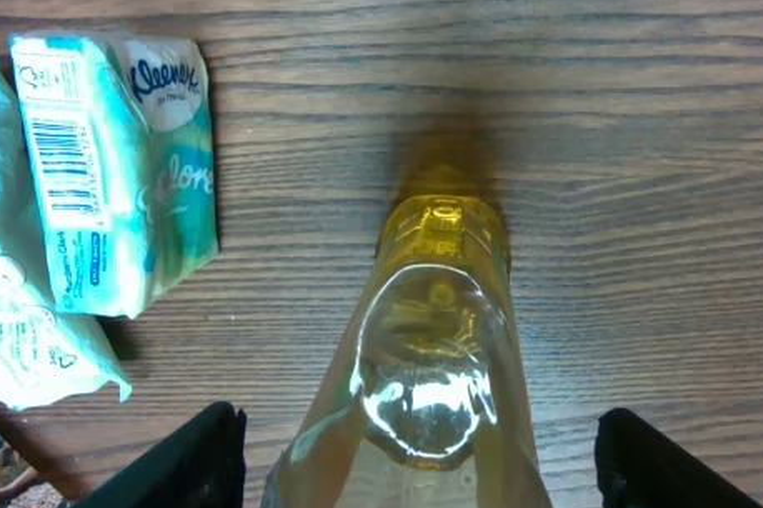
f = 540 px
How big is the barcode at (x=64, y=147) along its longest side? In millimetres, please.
28mm
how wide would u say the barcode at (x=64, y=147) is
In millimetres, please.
16mm
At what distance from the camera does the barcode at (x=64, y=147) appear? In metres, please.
0.132m
